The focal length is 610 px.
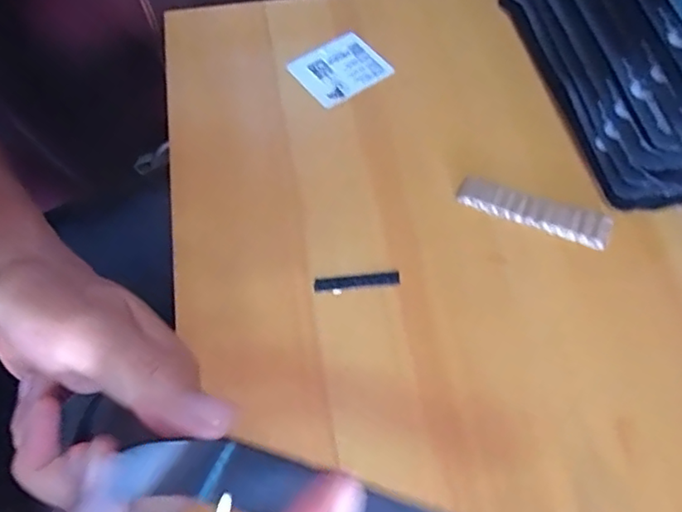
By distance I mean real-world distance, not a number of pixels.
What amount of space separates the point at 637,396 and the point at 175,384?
0.763 ft

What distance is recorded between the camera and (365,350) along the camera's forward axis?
322 mm

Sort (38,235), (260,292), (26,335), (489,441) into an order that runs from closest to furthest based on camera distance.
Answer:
1. (26,335)
2. (38,235)
3. (489,441)
4. (260,292)

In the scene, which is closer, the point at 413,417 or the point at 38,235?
the point at 38,235

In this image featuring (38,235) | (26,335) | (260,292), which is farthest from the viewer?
(260,292)

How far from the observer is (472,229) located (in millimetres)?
358

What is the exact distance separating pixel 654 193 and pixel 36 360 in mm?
321

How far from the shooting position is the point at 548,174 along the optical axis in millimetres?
381

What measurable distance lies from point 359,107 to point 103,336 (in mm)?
264

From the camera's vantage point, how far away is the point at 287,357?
32.3cm

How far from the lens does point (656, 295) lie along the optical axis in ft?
1.103

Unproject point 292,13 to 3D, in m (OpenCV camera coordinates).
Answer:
(-0.035, -0.178, 0.447)

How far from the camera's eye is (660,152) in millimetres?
332

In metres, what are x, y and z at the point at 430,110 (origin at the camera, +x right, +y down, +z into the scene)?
(0.060, -0.098, 0.416)

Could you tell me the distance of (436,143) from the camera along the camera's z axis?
1.308 ft

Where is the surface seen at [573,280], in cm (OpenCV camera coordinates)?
(12.9, 1.4, 34.3)

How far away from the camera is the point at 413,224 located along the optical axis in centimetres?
35.8

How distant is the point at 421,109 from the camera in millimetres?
416

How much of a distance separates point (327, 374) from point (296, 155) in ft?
0.459

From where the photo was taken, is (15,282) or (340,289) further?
(340,289)

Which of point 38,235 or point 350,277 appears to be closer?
point 38,235

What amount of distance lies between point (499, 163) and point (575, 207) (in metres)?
0.055

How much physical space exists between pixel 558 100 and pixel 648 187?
0.095 meters
